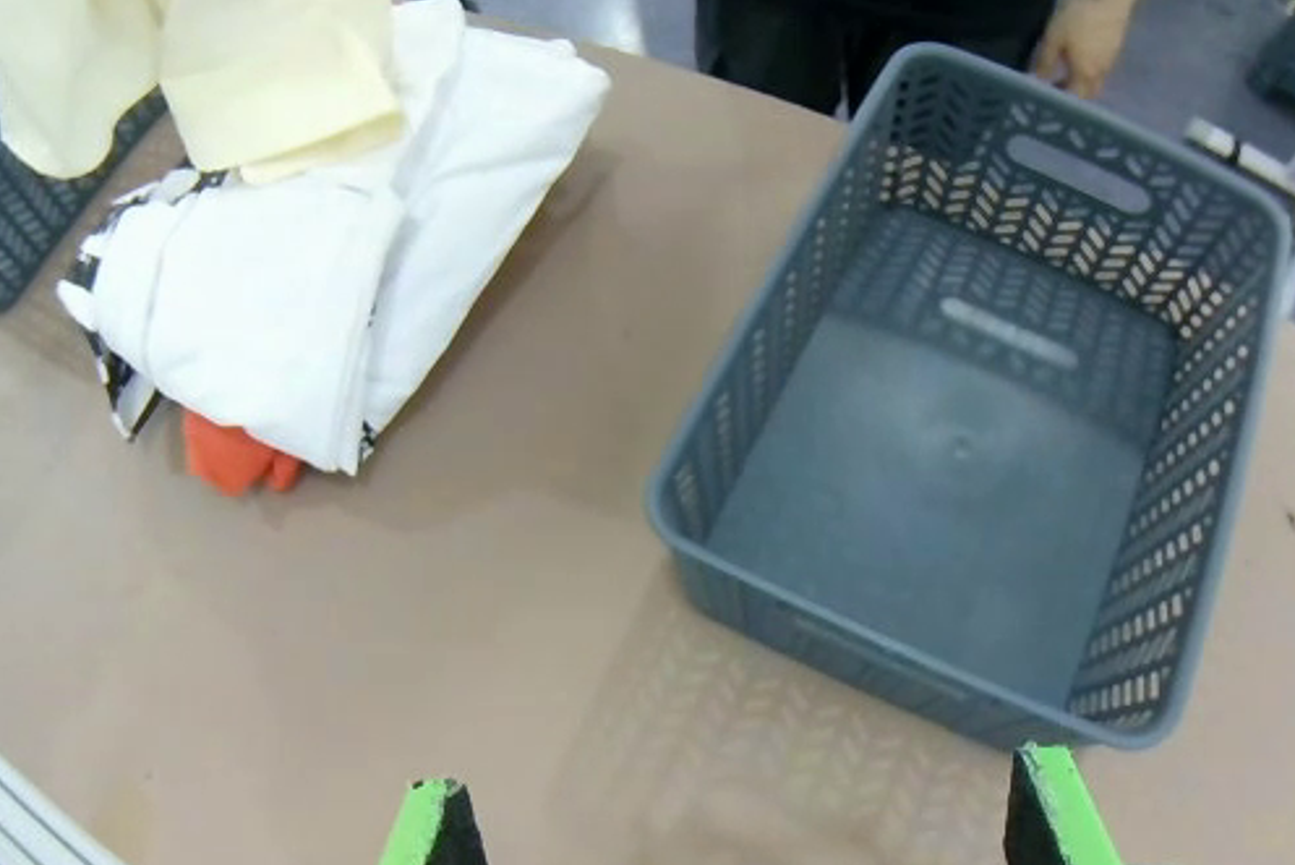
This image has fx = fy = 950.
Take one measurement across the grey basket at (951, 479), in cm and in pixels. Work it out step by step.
True span ≈ 22.0 cm
Edges: (758, 297), (1230, 514)
Span in pixels = √((1230 - 758)² + (514 - 297)²) = 519 px
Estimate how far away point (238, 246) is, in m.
0.393
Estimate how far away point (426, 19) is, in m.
0.448
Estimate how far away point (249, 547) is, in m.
0.461
